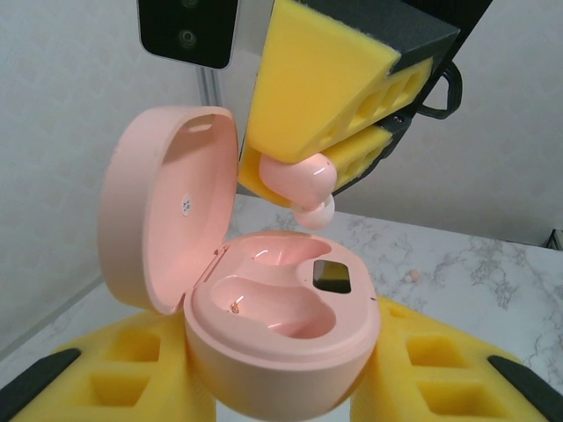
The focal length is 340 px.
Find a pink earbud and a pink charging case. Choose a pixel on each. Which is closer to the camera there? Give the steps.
Pink earbud: pixel (305, 182), depth ≈ 8.6 cm
Pink charging case: pixel (282, 338), depth ≈ 5.6 cm
Compare the depths: 5.6 < 8.6
Closer to the camera: pink charging case
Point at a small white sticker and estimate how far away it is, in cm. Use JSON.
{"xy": [186, 202], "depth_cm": 8.2}
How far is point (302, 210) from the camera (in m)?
0.096
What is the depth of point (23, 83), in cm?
44.7
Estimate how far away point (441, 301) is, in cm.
50.0
